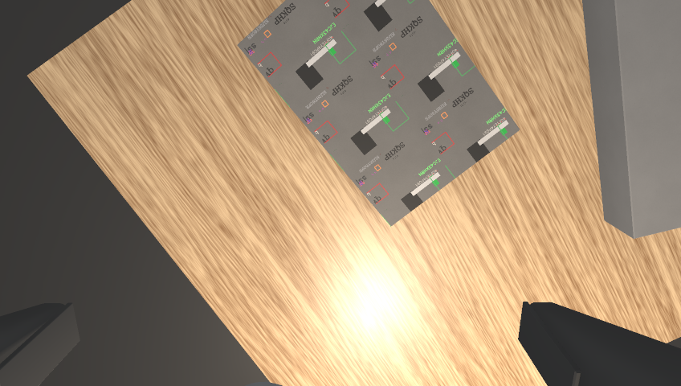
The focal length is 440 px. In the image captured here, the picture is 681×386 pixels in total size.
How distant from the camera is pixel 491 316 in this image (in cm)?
45.1

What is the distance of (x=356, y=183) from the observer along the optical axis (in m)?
0.384

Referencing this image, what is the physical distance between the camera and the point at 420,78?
35.8 centimetres

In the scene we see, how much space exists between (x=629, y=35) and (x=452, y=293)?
26.6 centimetres

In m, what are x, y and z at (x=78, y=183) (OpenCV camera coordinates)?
(-0.241, -0.009, 0.408)

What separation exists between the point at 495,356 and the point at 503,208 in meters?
0.165

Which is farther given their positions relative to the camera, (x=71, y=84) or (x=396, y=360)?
(x=396, y=360)

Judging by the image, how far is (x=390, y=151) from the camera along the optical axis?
0.376m

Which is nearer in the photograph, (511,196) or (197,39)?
(197,39)

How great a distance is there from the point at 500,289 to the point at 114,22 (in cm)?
42.7

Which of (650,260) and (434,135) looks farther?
(650,260)

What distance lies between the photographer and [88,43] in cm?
37.1

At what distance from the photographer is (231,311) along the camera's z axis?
448mm

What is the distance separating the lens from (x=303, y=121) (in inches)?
14.49

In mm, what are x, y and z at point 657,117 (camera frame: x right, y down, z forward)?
(247, -59, 346)

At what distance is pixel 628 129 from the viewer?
1.143ft

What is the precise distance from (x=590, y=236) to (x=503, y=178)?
10.7 centimetres
